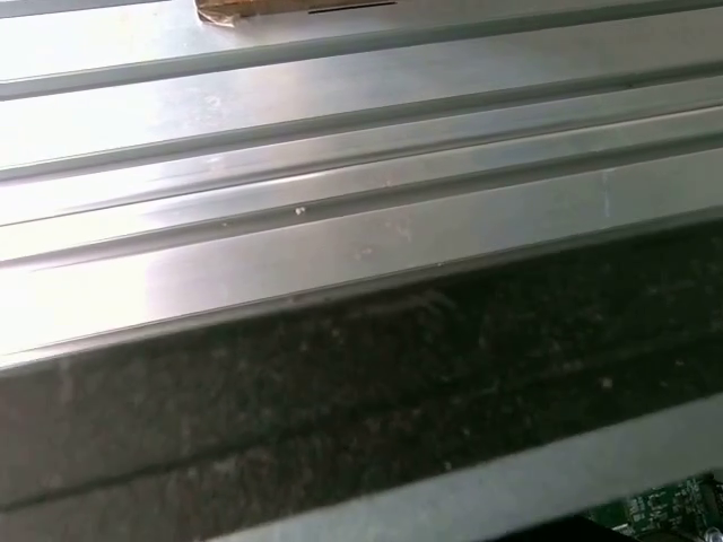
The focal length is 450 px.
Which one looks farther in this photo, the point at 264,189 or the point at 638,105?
the point at 638,105

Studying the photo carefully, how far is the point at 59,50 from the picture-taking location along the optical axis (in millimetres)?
204

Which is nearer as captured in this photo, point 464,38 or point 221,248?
point 221,248

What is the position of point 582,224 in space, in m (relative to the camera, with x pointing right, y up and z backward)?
(0.112, 0.027, -0.224)

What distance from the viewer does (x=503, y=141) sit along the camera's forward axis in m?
0.226

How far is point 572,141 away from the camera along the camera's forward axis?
22.9 centimetres

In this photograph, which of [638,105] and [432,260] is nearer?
[432,260]

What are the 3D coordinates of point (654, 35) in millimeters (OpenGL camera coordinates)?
(161, 133, -243)

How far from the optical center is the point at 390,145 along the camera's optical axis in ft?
0.716

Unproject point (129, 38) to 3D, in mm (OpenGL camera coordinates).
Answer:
(-108, 112, -208)

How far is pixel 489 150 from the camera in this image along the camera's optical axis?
22.3 cm

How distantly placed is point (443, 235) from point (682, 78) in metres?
0.165

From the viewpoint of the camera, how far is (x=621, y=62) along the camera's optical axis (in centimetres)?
23.8

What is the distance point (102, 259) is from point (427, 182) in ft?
0.507

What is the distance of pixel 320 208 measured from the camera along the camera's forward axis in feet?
0.696

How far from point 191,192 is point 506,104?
6.38 inches

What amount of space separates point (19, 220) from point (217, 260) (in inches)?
3.47

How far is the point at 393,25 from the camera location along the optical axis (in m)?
0.224

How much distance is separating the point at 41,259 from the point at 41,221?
0.055 ft

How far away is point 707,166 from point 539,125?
0.312 feet

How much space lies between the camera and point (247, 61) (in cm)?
21.3
